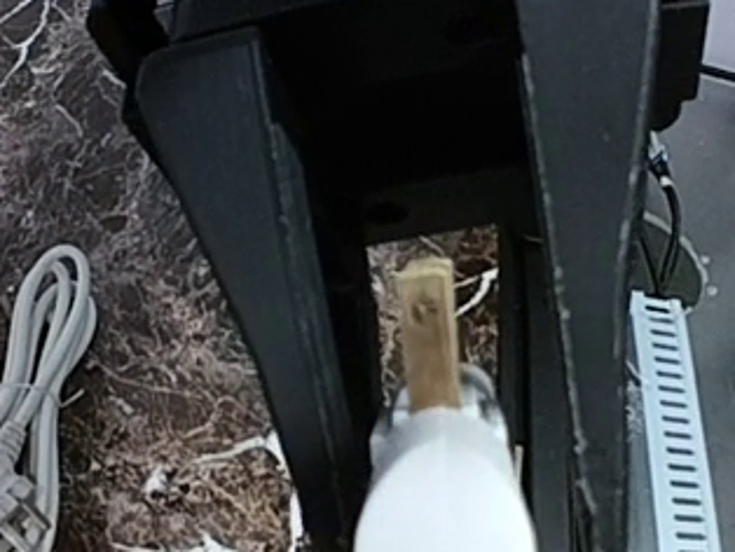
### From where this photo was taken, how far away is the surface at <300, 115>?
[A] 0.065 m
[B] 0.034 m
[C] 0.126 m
[C] 0.126 m

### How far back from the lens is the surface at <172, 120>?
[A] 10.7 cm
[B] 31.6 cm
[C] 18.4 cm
[A] 10.7 cm

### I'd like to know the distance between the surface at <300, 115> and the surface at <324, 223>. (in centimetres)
1.8 cm

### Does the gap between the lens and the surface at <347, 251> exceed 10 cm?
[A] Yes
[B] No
[A] Yes

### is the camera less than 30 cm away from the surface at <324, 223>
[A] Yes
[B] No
[A] Yes

